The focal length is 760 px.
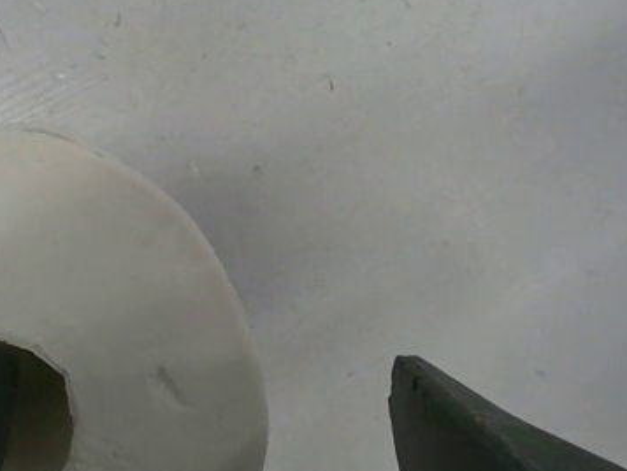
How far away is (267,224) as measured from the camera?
9.96 inches

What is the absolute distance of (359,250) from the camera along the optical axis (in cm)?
26.4

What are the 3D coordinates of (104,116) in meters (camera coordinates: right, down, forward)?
(-0.066, -0.037, 0.235)

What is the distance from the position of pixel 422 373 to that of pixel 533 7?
19.2 cm

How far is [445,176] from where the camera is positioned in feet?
0.895

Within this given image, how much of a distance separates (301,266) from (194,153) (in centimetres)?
5.2

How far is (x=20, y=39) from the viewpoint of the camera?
0.226 metres

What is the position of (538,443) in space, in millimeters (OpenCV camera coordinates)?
(28, 27, 99)

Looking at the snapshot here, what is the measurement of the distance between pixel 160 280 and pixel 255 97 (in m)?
0.121

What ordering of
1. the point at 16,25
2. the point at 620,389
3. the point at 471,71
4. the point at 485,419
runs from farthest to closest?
the point at 620,389 → the point at 471,71 → the point at 16,25 → the point at 485,419

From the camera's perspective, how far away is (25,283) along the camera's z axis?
0.440 ft

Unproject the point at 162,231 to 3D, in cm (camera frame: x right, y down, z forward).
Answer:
(-2.9, -0.1, 14.2)

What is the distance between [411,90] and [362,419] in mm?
114

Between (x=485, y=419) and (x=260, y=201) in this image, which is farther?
(x=260, y=201)

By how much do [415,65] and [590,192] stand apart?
0.082 metres

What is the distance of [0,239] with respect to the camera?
0.133 m

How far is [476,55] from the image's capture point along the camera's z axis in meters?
0.275

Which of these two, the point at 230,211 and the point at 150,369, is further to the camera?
the point at 230,211

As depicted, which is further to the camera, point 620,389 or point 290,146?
point 620,389

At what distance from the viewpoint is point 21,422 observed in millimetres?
141

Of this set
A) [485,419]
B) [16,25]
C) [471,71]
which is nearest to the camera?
[485,419]

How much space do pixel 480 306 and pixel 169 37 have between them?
14.2cm

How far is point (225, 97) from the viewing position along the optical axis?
0.247m
